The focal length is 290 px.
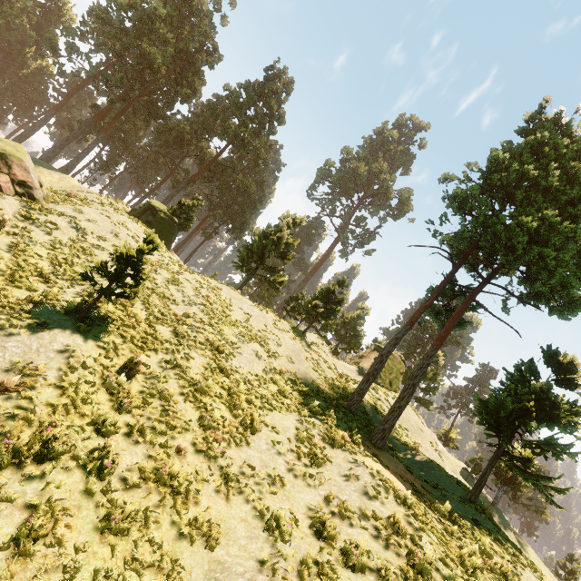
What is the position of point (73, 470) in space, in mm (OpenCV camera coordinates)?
(-4321, 3581, 5773)

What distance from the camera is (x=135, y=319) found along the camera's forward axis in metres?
11.4

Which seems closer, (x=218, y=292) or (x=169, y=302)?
(x=169, y=302)

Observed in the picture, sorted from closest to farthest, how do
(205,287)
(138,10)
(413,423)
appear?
(205,287)
(413,423)
(138,10)

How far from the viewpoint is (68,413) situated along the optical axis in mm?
6609

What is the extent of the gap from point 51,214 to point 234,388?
1386 centimetres

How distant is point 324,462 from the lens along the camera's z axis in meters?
9.70

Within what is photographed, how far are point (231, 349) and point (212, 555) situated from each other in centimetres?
879

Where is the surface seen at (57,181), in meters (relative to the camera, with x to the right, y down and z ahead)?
(-25.78, -12.11, 32.16)

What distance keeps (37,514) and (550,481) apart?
17363 millimetres

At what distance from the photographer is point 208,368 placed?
11461 millimetres

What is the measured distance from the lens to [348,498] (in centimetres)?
819

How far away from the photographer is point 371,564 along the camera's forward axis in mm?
6207

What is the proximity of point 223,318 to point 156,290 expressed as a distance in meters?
4.12

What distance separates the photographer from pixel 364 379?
17.3m

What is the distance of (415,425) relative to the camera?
24625mm

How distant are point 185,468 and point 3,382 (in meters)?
4.58

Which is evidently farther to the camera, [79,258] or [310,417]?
[79,258]

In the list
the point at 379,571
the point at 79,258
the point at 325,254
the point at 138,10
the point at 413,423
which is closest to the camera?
the point at 379,571

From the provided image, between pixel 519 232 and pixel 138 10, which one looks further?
pixel 138 10

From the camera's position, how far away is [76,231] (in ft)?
52.2

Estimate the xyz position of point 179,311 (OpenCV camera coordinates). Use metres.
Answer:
(-5.77, 1.11, 15.08)

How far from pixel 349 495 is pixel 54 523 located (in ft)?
22.7
